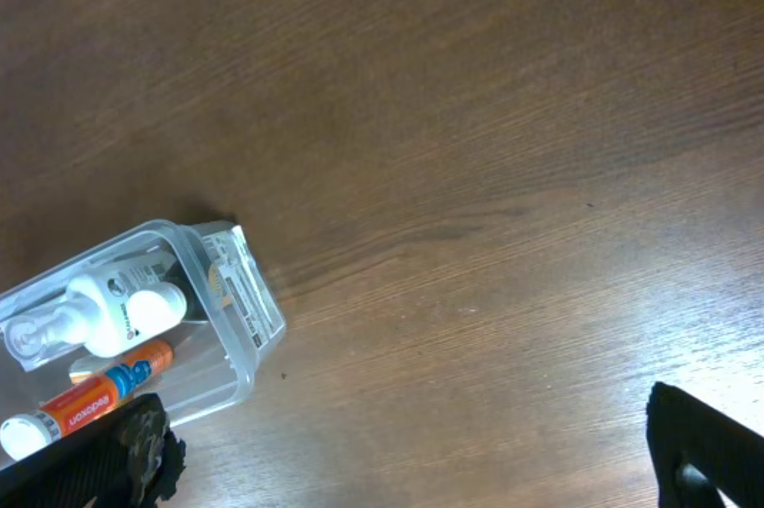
Query: Are the jaws nearer the white bottle at [86, 321] or the white cap at [156, 306]?
Result: The white cap.
